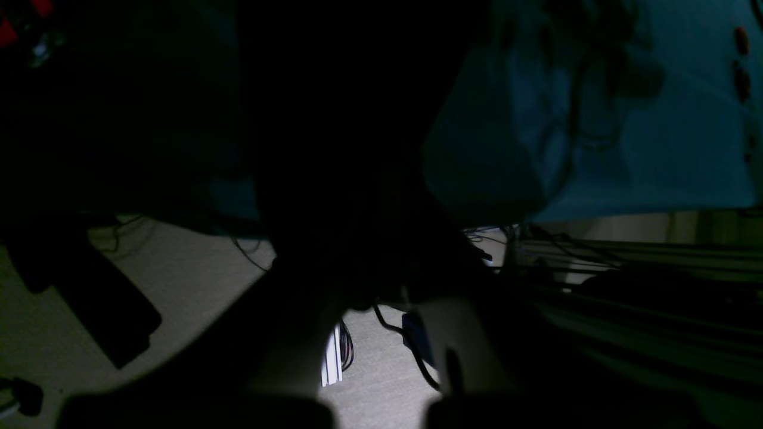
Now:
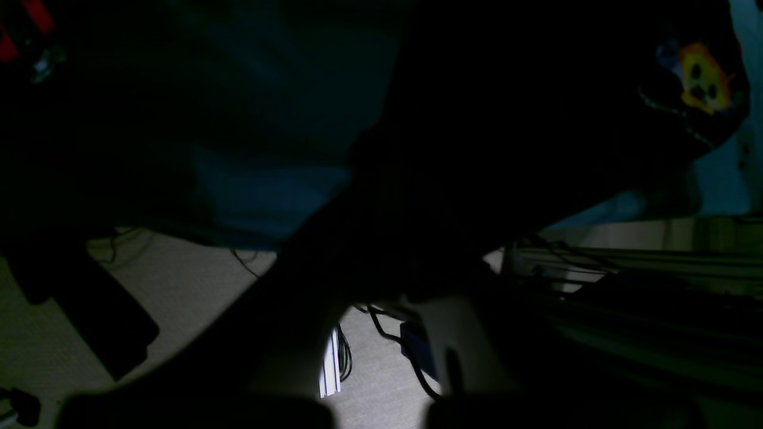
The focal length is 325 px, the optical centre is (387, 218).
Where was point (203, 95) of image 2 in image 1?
[204, 81]
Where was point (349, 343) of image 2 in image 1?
[350, 333]
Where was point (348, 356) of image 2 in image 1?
[350, 346]
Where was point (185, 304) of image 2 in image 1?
[188, 293]
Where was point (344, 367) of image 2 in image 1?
[345, 357]
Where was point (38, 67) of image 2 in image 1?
[36, 51]
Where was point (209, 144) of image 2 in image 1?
[211, 132]
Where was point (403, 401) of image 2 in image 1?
[404, 391]
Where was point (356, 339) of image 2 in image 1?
[358, 330]
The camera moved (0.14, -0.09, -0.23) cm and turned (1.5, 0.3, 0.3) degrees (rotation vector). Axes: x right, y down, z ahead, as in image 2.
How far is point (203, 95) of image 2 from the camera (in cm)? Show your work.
Match in image 1: (204, 81)
Lens distortion: small
Corrected for the turn = (204, 81) rotated by (-1.5, -0.3, -0.3) degrees = (203, 91)
Disparity in y = 91 − 95 = -4 px, too small to triangulate
Estimated depth ≈ 16.9 cm
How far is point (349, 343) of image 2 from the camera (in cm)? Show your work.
Match in image 1: (350, 333)
Lens distortion: small
Corrected for the turn = (350, 333) rotated by (-1.5, -0.3, -0.3) degrees = (349, 343)
Disparity in x = 349 − 349 = 0 px, too small to triangulate
Estimated depth ≈ 84.4 cm
